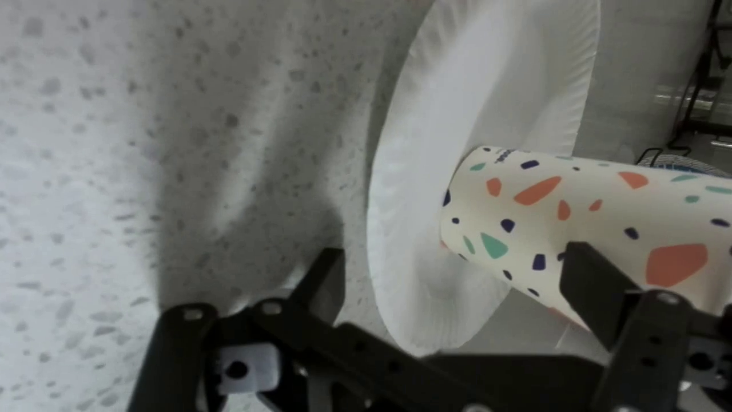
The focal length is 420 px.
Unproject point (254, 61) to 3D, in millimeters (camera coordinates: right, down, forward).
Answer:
(-29, -36, 104)

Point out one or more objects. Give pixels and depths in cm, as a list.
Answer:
- cup (595, 215): 15.8 cm
- desk (102, 142): 8.4 cm

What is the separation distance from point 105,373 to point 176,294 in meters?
0.02

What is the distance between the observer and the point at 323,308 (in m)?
0.12

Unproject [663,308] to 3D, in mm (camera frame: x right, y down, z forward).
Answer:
(71, 24, 101)

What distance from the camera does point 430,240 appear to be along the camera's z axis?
209 millimetres

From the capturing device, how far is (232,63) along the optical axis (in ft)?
0.33

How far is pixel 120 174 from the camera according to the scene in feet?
0.29

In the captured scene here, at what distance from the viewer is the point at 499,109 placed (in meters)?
0.23

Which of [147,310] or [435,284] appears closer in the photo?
[147,310]

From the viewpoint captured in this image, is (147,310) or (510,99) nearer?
(147,310)

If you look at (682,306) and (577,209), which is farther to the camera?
(577,209)

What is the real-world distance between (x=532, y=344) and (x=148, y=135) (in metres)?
0.51

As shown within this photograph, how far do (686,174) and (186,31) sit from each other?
17.8 centimetres

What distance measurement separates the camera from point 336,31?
122 millimetres

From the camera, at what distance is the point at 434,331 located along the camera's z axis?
23.6 cm

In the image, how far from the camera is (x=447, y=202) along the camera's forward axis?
20.5cm

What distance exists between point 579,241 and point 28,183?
159 mm
